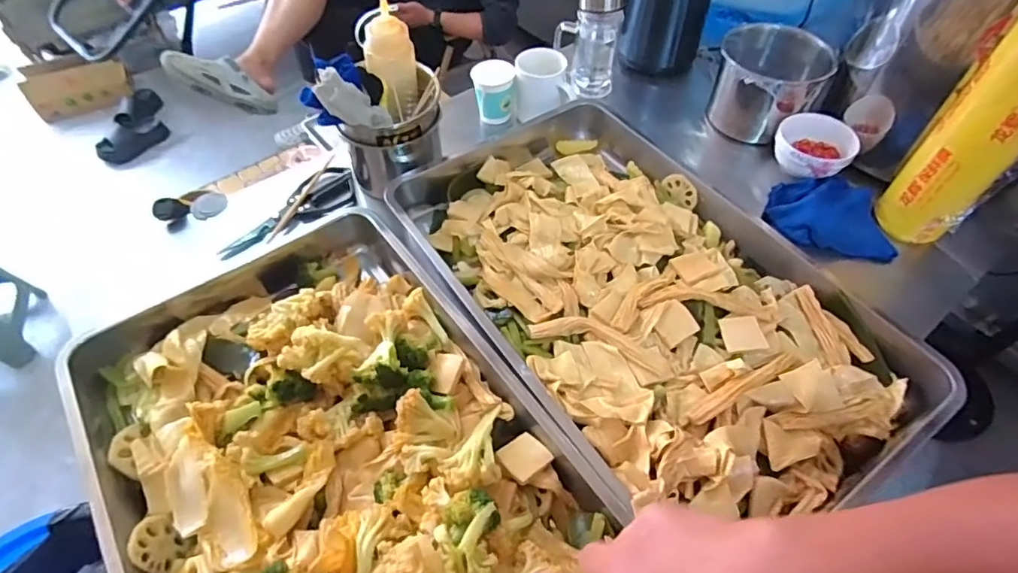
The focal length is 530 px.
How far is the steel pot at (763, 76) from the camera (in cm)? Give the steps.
Opposite edges: (713, 84), (830, 83)
Actual span ≈ 19.7 cm
Span in the image = √((830 − 713)² + (84 − 83)²) = 117 px
Depth = focal length × actual span / span in the image = 530 × 19.7 / 117 = 89.2 cm
